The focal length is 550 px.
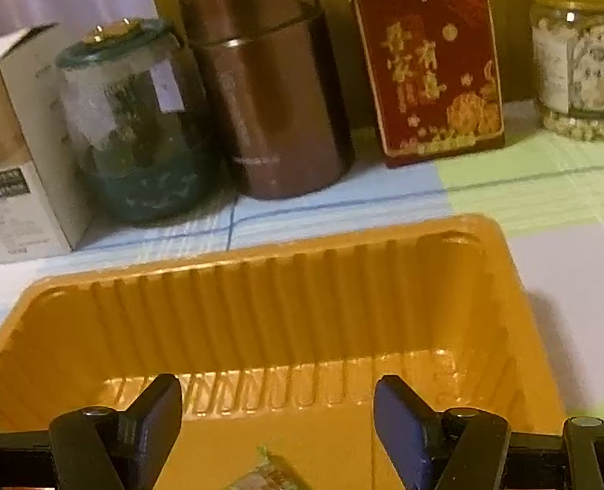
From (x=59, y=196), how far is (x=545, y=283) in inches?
15.10

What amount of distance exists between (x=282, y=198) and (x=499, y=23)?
268 mm

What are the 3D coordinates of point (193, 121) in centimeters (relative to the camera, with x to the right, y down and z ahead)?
(-8.9, -10.3, 45.0)

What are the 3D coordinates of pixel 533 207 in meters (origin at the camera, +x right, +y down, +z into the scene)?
(0.166, -0.027, 0.379)

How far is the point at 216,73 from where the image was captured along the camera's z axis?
422 mm

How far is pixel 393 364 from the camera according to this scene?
290 mm

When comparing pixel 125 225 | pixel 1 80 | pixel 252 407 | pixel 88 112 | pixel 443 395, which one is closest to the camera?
pixel 443 395

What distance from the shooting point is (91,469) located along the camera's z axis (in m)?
0.072

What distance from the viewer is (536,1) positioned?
0.417 meters

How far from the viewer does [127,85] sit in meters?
0.409

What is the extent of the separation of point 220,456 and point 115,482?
20.9 cm

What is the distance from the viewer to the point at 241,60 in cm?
40.8

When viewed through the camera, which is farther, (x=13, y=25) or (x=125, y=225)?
(x=13, y=25)

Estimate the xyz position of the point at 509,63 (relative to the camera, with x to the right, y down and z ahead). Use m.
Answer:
(0.204, -0.177, 0.502)

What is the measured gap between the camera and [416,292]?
0.280 meters

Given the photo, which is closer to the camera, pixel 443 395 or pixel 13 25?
pixel 443 395

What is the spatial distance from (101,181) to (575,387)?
389 mm

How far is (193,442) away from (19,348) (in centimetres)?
11.1

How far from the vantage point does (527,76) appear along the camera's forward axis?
0.507 m

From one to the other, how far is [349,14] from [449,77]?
0.115 metres

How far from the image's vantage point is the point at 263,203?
468mm

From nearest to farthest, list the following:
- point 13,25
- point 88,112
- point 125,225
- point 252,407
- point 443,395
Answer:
point 443,395, point 252,407, point 88,112, point 125,225, point 13,25
